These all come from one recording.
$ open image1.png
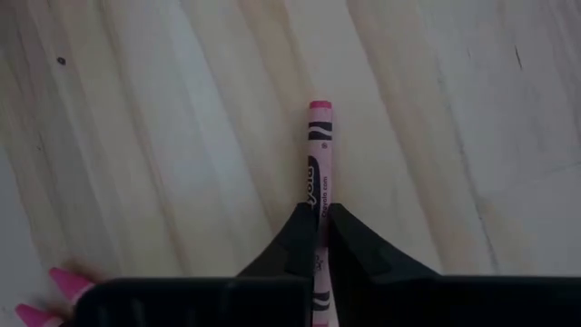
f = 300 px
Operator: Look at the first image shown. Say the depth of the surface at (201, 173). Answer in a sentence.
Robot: The depth of the surface at (201, 173) is 0.110 meters.
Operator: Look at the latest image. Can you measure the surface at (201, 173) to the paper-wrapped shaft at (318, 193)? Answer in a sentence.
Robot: The vector from the surface at (201, 173) to the paper-wrapped shaft at (318, 193) has a length of 0.044 meters.
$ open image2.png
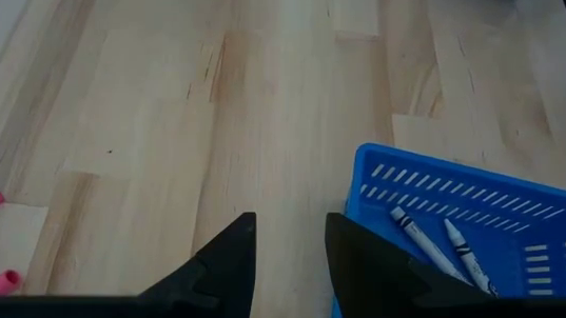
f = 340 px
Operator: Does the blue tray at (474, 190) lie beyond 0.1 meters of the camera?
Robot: yes
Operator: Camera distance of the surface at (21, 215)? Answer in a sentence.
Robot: The distance from the camera to the surface at (21, 215) is 0.200 meters.
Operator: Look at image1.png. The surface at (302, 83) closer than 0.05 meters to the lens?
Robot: no
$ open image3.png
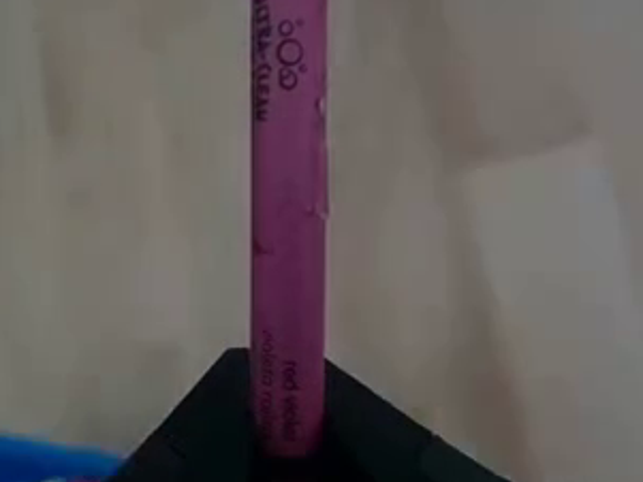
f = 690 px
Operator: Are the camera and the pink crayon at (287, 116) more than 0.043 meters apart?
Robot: yes
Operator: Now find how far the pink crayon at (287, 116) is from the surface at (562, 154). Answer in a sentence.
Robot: A straight line from the surface at (562, 154) to the pink crayon at (287, 116) would be 0.181 meters long.
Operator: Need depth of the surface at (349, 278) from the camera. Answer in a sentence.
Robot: The depth at the surface at (349, 278) is 0.238 meters.
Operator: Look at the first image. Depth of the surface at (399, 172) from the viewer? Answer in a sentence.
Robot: The surface at (399, 172) sits 0.109 meters from the camera.
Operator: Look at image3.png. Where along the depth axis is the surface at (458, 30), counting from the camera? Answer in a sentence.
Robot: From where the picture was taken, the surface at (458, 30) is about 0.245 meters away.
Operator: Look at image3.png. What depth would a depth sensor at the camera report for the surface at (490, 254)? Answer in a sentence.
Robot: The surface at (490, 254) appears at a camera distance of 0.234 meters.
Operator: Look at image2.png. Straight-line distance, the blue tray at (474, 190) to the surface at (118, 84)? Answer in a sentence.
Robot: Measured point to point, the blue tray at (474, 190) and the surface at (118, 84) are 0.252 meters apart.
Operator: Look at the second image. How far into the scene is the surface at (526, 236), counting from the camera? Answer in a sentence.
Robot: The distance between the lens and the surface at (526, 236) is 0.236 meters.
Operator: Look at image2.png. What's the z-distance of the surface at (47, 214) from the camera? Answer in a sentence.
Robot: The surface at (47, 214) appears at a camera distance of 0.203 meters.
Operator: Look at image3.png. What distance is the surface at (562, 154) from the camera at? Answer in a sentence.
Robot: The distance from the camera to the surface at (562, 154) is 0.236 meters.
